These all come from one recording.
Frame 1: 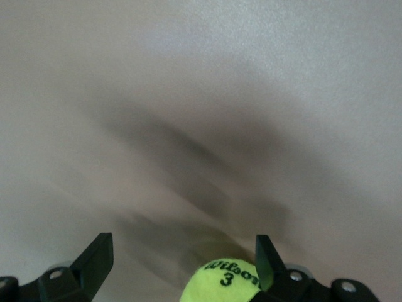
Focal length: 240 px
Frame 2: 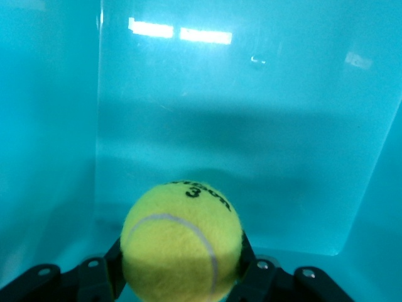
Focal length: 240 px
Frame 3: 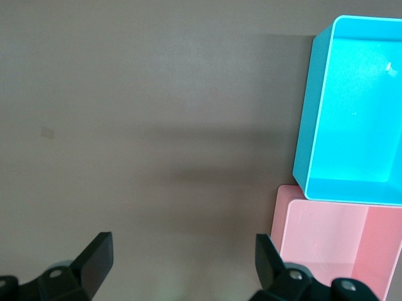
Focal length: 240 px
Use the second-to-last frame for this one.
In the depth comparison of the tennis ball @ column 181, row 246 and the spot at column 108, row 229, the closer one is the tennis ball @ column 181, row 246.
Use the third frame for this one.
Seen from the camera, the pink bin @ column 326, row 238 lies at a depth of 582 mm.
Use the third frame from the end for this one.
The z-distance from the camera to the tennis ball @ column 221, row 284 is 147 mm.
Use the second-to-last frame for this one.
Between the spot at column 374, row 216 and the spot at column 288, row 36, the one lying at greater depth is the spot at column 374, row 216.
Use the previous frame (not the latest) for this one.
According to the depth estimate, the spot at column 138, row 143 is 183 mm from the camera.
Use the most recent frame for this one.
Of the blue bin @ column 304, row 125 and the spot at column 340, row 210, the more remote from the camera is the spot at column 340, row 210.
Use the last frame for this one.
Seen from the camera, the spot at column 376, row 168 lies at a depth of 543 mm.
